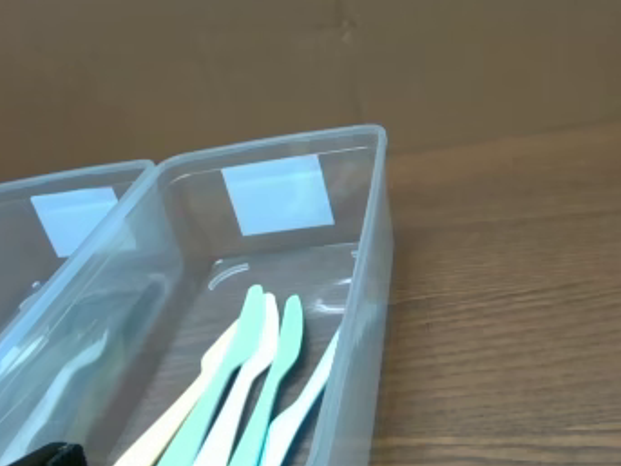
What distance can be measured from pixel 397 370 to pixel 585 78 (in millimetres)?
380

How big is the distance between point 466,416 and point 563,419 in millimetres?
52

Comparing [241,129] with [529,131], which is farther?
[241,129]

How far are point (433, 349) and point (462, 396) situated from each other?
0.144 feet

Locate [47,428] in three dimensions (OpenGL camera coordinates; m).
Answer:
(-0.151, -0.113, -0.349)

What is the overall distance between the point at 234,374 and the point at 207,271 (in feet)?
0.47

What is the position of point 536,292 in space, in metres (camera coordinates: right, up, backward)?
(0.155, -0.041, -0.388)

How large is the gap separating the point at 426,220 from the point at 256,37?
25.7 centimetres

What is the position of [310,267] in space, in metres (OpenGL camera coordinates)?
(0.002, -0.028, -0.481)

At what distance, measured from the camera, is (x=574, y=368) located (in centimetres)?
32.5

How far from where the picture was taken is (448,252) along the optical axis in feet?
1.50

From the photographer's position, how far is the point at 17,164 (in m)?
0.73

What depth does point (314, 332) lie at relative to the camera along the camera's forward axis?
1.340ft

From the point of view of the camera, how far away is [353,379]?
0.861 feet

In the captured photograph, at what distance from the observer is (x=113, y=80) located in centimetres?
65.0

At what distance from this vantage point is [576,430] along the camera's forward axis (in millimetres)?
291

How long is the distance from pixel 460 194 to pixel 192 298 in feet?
0.82

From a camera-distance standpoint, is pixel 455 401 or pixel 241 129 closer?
pixel 455 401

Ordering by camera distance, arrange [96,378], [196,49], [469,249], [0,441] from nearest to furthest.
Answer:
[0,441] → [96,378] → [469,249] → [196,49]

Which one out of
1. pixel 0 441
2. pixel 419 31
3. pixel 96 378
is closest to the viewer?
pixel 0 441

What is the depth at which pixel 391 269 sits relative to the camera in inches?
17.89

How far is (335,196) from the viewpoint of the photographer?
0.47 m

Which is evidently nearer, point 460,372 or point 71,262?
point 460,372
